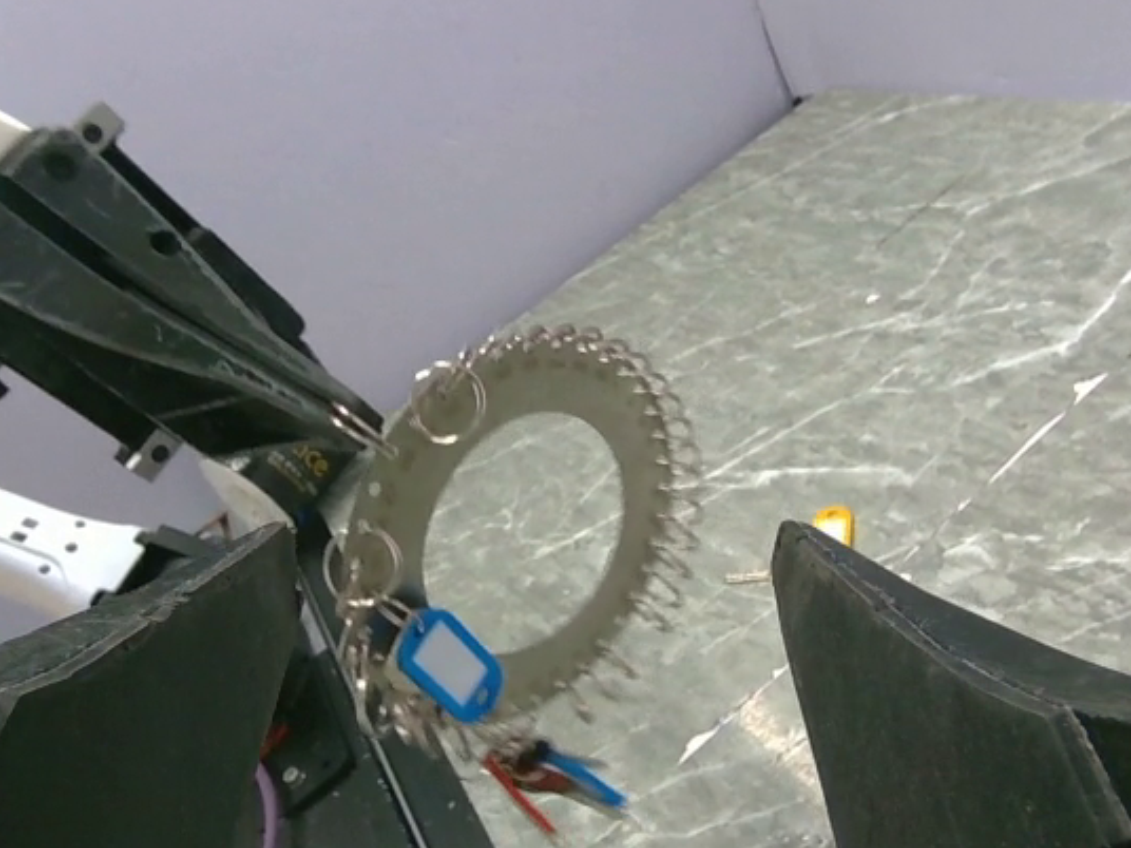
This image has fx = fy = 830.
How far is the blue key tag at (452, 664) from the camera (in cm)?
23.6
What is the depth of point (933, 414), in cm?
50.9
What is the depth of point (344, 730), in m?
0.538
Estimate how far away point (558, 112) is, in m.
0.834
